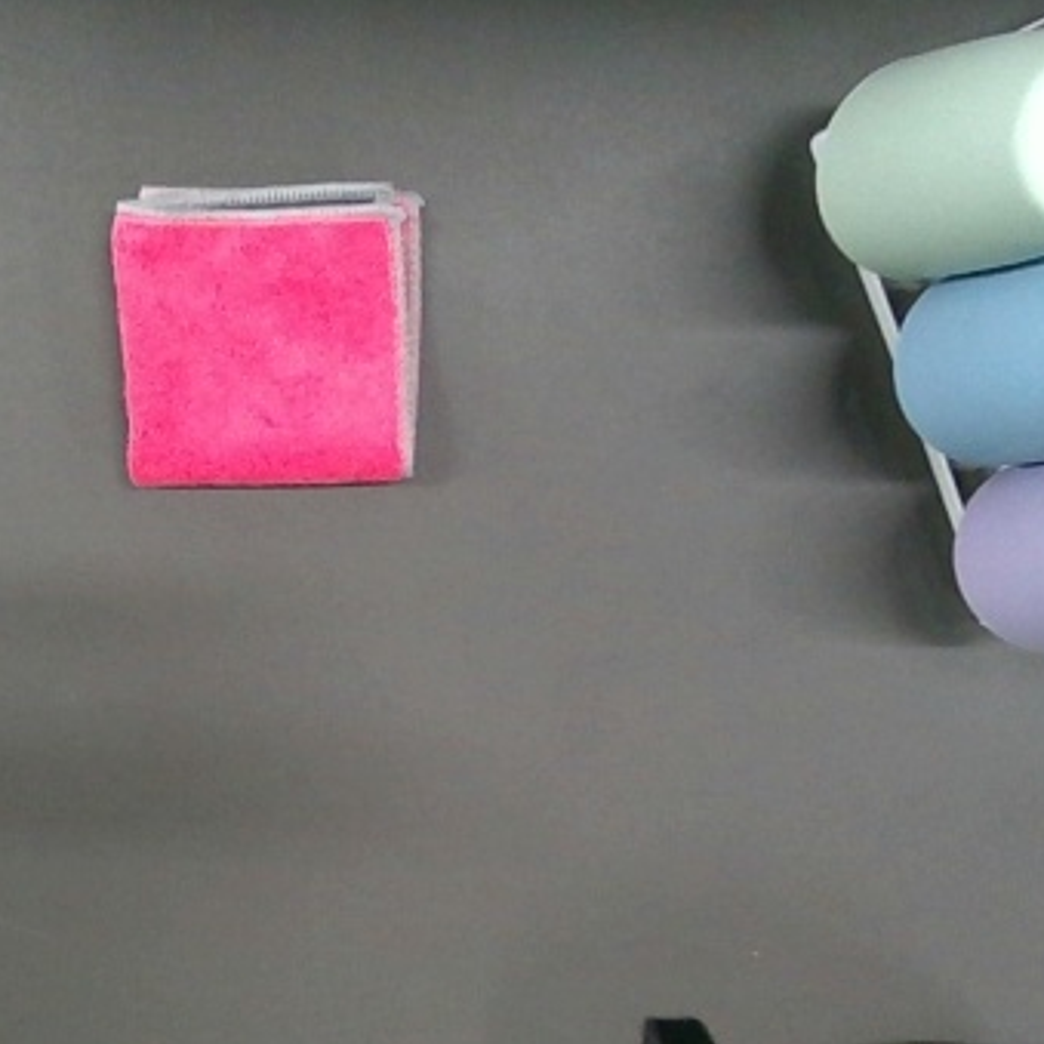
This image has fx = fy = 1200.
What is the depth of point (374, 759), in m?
0.556
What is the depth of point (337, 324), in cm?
48.7
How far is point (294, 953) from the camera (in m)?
0.585
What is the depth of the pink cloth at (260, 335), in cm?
49.5
